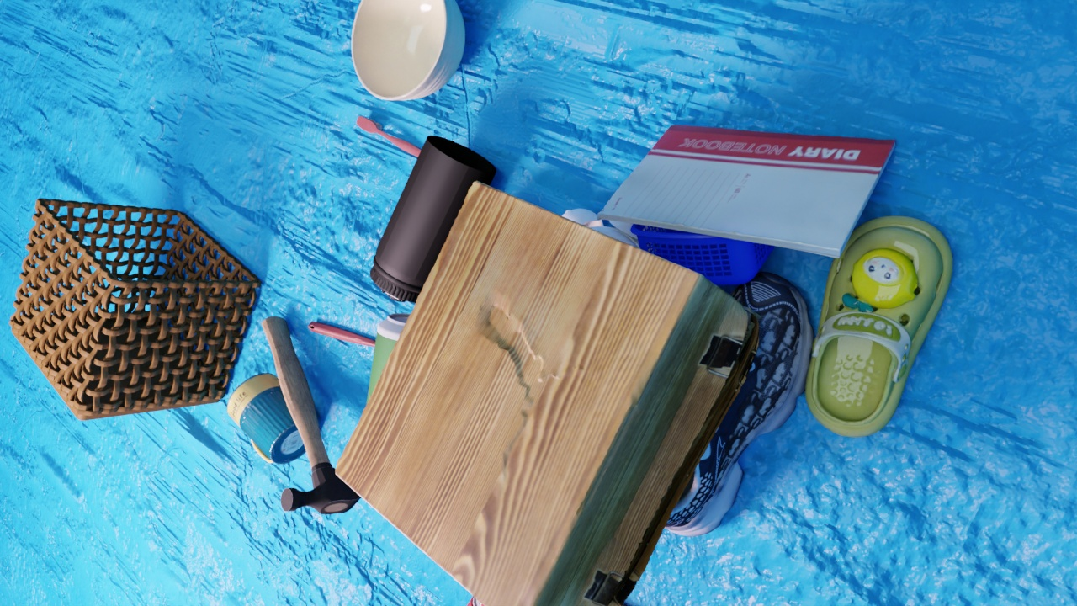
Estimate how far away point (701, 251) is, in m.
0.666
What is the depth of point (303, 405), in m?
1.006
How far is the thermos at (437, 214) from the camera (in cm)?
89.7
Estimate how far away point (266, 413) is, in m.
1.038
